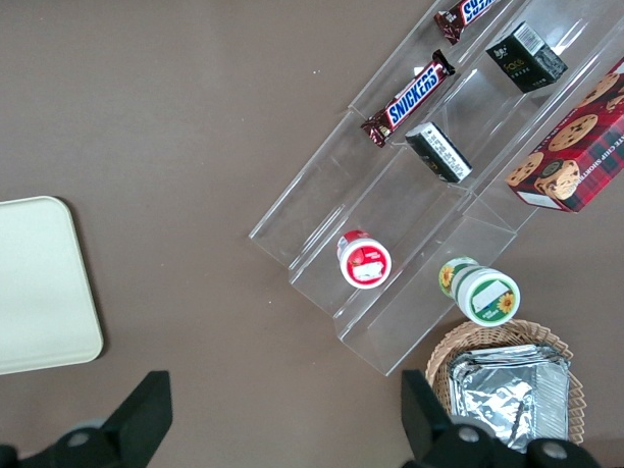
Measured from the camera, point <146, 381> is 0.129m away.
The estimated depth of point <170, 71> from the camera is 0.565m.
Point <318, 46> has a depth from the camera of 0.564m.
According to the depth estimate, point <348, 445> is 0.675m from the camera.
